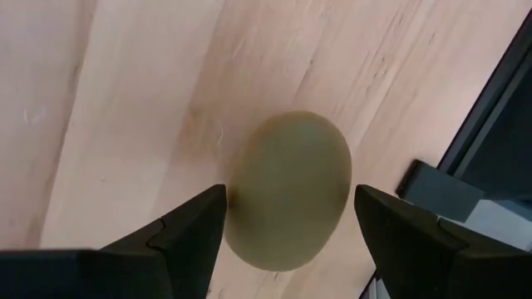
Query: From the gripper's perspective, how far above or below its aim is the dark rail at [490, 124] in centimetres? Format: JSON Positive means down.
Result: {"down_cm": -1.5}
Query: What is the distance between the camera and the dark rail at [490, 124] in centimetres? Format: JSON
Result: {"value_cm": 16.3}
Query: Is the target, the dark rail at [490, 124], left or right of where the fingers are? Format: JSON
Result: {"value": "right"}
